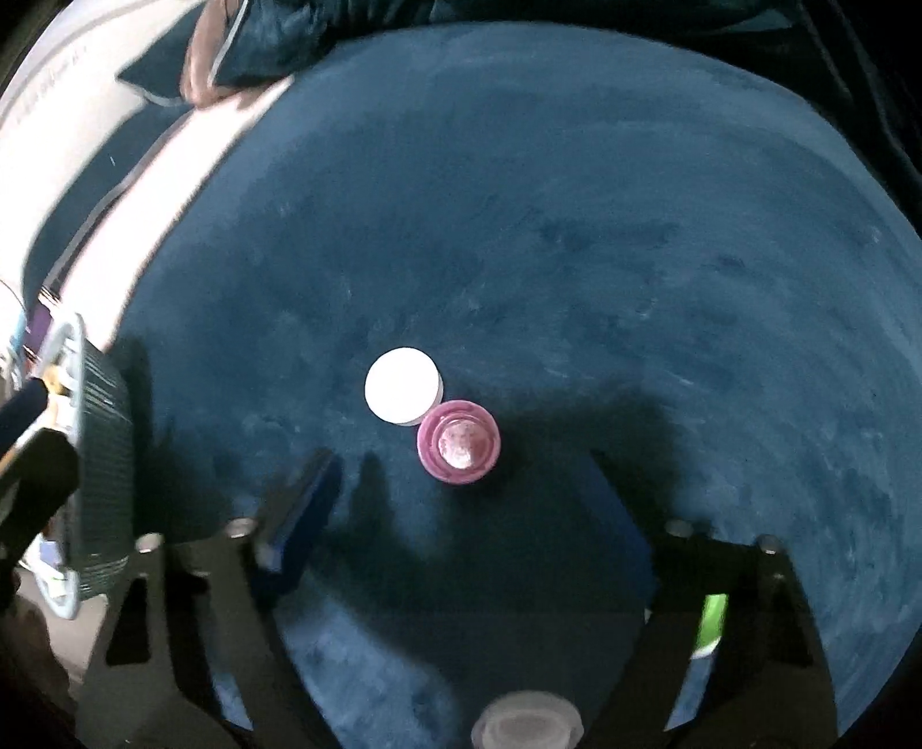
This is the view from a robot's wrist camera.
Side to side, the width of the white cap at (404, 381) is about 3.1 centimeters.
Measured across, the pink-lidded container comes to 3.1 centimeters.
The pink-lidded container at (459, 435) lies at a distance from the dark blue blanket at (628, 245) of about 11.5 centimeters.
